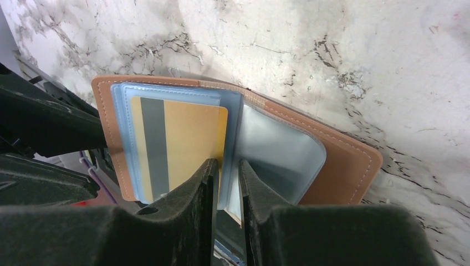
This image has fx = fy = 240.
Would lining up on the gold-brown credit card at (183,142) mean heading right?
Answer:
No.
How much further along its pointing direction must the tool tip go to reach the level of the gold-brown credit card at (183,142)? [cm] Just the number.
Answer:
0.7
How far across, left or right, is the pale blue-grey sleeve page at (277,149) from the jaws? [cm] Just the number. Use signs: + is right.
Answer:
+2.7
